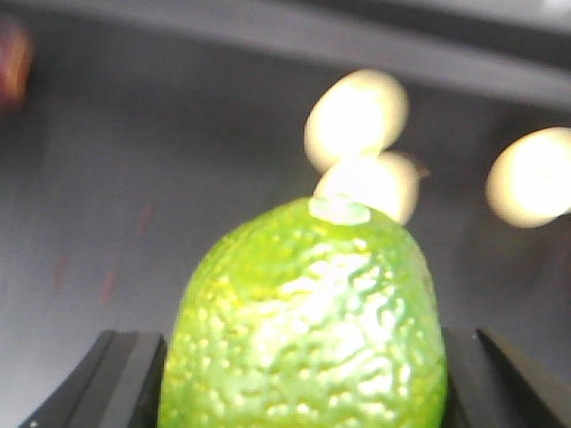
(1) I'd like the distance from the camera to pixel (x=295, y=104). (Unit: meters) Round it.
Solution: about 0.69 m
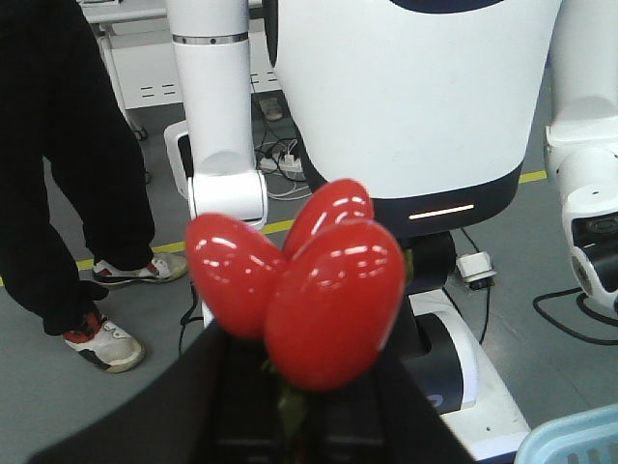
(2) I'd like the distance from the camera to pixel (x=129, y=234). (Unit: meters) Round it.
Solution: about 1.51 m
